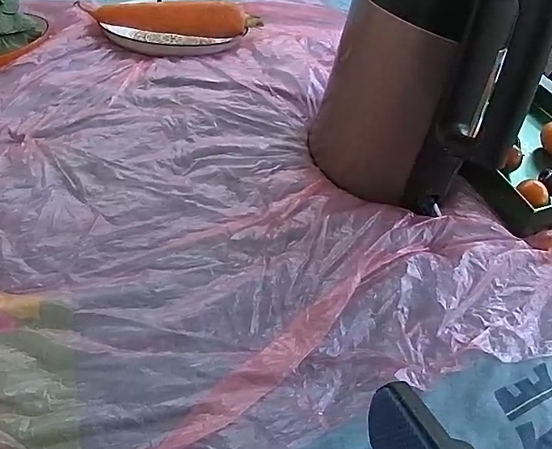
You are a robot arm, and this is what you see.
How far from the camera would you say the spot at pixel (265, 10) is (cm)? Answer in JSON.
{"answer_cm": 67.8}
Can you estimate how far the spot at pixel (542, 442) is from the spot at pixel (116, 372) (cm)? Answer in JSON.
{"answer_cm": 27.7}
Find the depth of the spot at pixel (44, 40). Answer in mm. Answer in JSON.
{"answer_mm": 499}
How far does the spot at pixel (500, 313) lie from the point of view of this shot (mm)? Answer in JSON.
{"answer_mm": 336}
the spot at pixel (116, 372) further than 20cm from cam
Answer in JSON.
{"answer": true}
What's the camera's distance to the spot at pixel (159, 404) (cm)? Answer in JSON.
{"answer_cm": 24.2}
